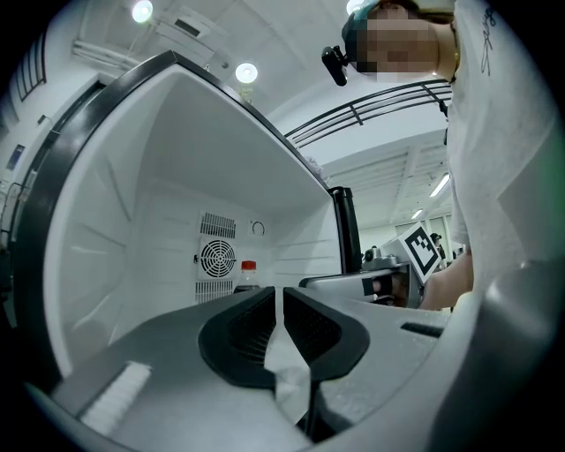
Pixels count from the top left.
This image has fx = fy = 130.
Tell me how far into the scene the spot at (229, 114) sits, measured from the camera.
About 11.8 cm
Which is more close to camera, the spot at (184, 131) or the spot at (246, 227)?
The spot at (184, 131)
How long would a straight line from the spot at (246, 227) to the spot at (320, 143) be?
About 240.4 cm
